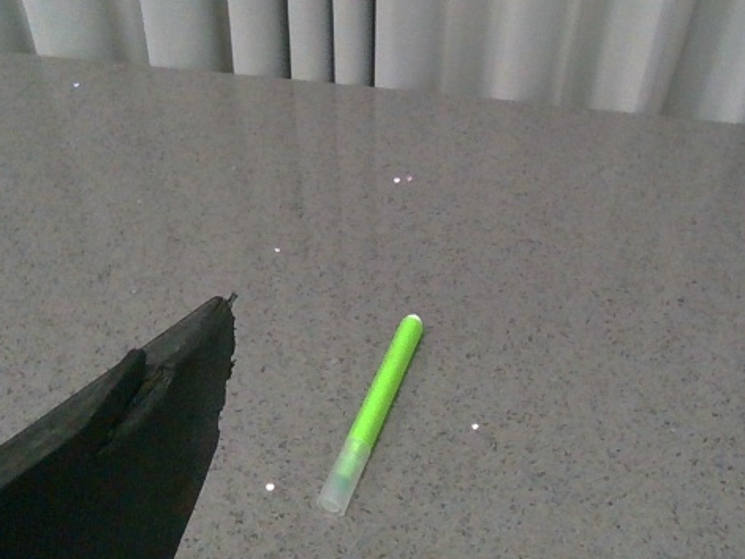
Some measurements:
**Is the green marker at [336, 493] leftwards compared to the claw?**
Yes

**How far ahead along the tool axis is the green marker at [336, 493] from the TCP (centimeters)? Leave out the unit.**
11.9

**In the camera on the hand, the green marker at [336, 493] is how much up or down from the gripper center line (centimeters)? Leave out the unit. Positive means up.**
-21.9

